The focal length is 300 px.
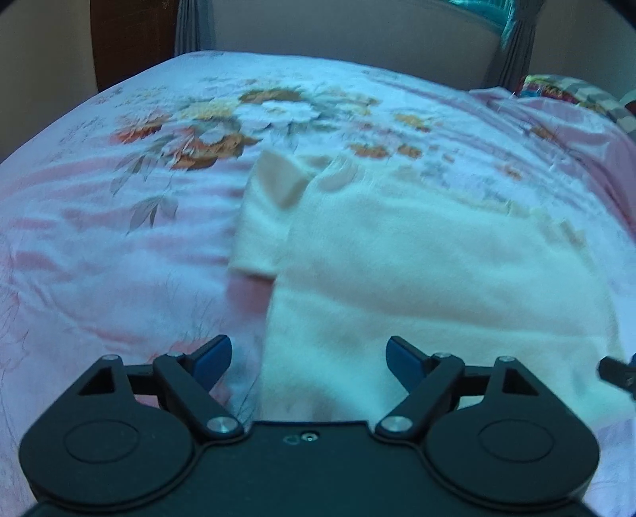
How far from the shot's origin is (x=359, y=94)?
1.800ft

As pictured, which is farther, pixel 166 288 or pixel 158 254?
pixel 158 254

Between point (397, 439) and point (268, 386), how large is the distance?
107mm

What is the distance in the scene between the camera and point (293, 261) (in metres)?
0.206

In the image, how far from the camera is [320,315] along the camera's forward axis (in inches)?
7.23

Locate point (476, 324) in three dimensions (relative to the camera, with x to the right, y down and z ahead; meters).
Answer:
(0.123, 0.041, 0.192)

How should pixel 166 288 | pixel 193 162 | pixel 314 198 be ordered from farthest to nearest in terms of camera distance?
pixel 193 162 → pixel 314 198 → pixel 166 288

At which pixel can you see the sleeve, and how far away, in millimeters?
(262,223), 229 millimeters

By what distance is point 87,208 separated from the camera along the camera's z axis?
0.249 m

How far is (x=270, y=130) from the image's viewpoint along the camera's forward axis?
1.216 feet

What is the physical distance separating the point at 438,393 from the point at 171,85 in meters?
0.762

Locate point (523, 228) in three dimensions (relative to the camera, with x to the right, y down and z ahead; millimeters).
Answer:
(249, -47, 278)

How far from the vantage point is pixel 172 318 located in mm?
181

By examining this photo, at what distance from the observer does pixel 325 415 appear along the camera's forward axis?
14.3 cm

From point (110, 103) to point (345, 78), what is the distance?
58.3cm

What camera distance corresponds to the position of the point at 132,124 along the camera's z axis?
1.258 feet

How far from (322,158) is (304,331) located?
20.5 centimetres
